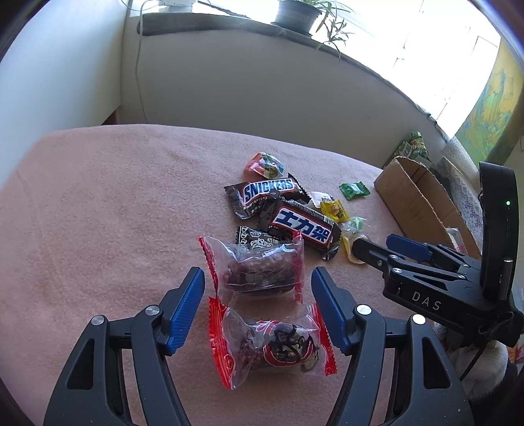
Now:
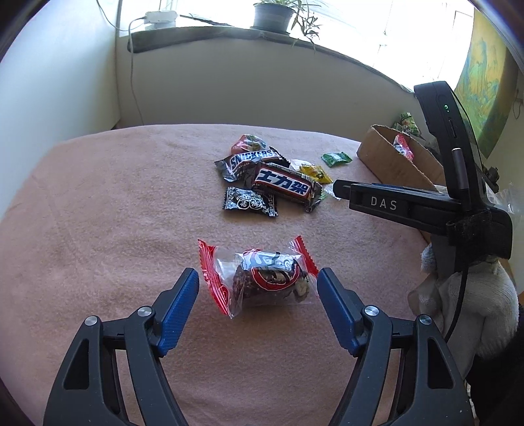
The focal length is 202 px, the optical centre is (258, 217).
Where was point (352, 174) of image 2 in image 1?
[370, 210]
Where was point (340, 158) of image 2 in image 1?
[358, 190]
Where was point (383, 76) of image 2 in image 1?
[400, 93]
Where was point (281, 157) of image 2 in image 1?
[301, 190]
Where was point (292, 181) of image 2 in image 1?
[314, 225]
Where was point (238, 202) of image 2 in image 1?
[252, 249]
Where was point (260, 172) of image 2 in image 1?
[280, 213]
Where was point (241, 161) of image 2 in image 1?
[258, 193]
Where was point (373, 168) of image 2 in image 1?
[390, 205]
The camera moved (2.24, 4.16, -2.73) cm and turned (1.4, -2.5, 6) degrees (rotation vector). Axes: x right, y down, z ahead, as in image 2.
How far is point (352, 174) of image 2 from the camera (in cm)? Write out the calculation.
Match in image 1: (370, 210)
Lens distortion: too large to triangulate
Estimated depth ≈ 26.1 cm
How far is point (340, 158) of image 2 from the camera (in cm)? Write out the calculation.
Match in image 1: (358, 190)
Lens distortion: too large to triangulate
Estimated depth ≈ 27.2 cm
